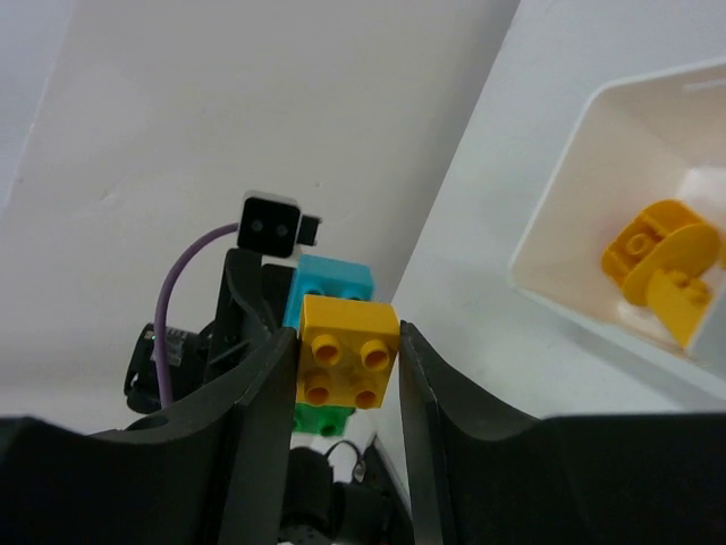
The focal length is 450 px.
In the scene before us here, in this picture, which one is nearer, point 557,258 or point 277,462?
point 277,462

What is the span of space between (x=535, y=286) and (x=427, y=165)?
49.2cm

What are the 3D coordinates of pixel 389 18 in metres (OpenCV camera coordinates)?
(0.038, -0.394, 0.682)

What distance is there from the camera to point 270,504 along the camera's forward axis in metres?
0.10

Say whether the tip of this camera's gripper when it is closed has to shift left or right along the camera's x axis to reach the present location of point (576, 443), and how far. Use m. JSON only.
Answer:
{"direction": "right", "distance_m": 0.021}

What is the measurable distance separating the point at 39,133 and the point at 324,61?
16.09 inches

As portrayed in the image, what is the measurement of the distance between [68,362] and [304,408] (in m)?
0.66

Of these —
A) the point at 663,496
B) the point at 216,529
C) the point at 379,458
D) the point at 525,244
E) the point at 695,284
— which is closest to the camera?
the point at 663,496

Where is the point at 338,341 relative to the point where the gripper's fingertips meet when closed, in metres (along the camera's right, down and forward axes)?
(-0.003, 0.001, -0.013)

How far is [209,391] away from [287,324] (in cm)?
9.4

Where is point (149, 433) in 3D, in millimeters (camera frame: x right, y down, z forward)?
(-31, 22, 63)

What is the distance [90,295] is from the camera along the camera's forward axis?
663 mm

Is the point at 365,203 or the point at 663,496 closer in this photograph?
the point at 663,496

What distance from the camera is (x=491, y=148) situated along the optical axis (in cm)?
58.0

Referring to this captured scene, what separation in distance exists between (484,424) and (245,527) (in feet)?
0.15

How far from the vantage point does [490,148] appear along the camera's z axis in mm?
583

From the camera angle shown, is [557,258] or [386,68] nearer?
[557,258]

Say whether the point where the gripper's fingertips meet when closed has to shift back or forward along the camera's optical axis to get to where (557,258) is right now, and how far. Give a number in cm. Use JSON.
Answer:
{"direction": "forward", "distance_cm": 15.3}

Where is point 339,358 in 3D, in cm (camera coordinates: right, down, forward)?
(-0.8, 2.5, 13.5)

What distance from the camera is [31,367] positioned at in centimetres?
66.6

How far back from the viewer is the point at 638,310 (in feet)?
0.99

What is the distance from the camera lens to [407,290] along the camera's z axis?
66.7 cm

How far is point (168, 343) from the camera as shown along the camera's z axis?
0.33 m

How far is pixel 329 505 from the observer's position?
44.3cm

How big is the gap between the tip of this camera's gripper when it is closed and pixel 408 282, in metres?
0.53

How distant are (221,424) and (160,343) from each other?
0.893 feet

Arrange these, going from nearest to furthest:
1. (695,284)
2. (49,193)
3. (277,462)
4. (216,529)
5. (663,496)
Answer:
(663,496), (216,529), (277,462), (695,284), (49,193)
